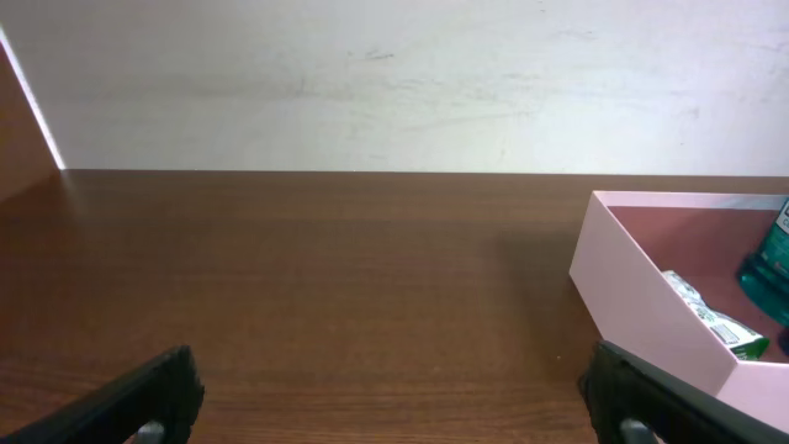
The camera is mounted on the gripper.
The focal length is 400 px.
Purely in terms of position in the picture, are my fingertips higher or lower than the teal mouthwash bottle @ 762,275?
lower
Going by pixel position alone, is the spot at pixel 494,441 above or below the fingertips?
below
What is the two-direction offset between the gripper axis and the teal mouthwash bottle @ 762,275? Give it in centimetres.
32.3 cm to the right, 12.3 cm down
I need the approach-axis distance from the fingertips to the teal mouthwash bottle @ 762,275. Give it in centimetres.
approximately 22.3 cm
